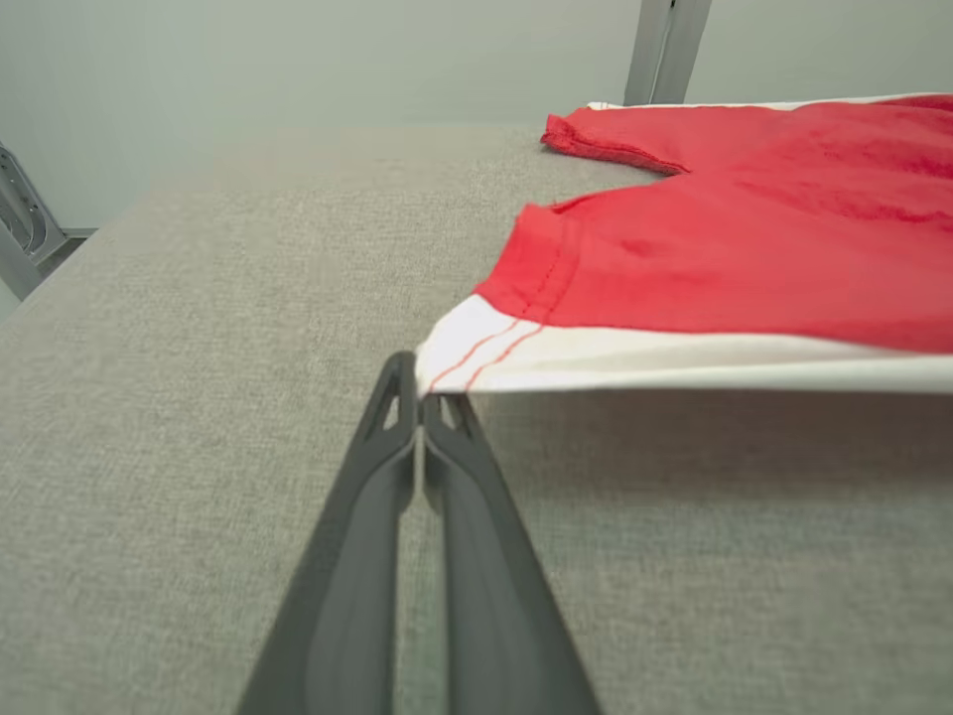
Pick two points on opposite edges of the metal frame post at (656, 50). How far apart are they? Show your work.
Real size ≈ 7.4 cm
Opposite edges: (633, 46), (694, 58)
Size in pixels = √((694 − 633)² + (58 − 46)²) = 62 px
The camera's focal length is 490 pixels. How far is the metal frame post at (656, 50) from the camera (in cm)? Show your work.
Distance from the camera = focal length × real size ÷ size in pixels = 490 × 7.4 ÷ 62 = 58.5 cm
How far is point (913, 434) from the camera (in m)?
0.140
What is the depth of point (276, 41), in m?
0.619
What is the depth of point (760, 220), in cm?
18.2
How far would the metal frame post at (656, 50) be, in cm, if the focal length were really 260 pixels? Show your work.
Distance from the camera = focal length × real size ÷ size in pixels = 260 × 7.4 ÷ 62 = 31.0 cm
